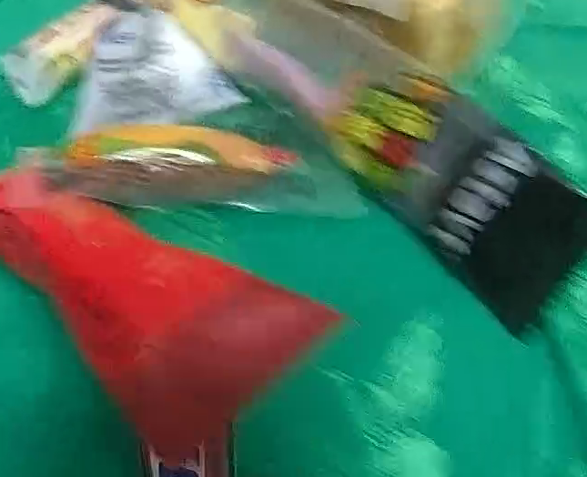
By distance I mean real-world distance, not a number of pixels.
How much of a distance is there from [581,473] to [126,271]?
12.7 cm

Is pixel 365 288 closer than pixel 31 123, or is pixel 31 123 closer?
pixel 365 288

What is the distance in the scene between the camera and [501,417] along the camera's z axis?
13.4 cm

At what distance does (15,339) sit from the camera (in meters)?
0.149

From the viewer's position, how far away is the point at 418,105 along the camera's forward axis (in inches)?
6.08

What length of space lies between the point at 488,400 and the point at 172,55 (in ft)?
0.452

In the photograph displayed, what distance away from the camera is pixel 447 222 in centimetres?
15.4

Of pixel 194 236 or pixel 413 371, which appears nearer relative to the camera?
pixel 413 371

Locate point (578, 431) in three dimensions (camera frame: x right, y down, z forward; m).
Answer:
(0.079, 0.045, 0.131)

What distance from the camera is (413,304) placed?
15.4cm

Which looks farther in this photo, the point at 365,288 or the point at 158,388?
the point at 365,288

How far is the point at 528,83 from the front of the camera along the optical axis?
8.20 inches

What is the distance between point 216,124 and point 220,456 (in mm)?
105

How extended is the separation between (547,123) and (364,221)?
8.9 cm

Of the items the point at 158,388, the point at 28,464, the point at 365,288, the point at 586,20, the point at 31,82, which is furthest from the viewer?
the point at 586,20

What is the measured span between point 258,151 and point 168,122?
2.9 cm

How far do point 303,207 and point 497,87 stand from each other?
9.8 centimetres

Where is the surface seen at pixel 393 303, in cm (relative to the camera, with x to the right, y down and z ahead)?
(2.8, 1.7, 15.4)

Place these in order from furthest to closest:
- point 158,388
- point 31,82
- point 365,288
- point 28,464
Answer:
point 31,82, point 365,288, point 28,464, point 158,388

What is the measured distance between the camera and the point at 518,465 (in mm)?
127

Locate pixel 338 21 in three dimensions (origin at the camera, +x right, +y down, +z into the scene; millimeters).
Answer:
(16, -68, 167)

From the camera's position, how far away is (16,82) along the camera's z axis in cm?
19.8

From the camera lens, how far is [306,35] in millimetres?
168
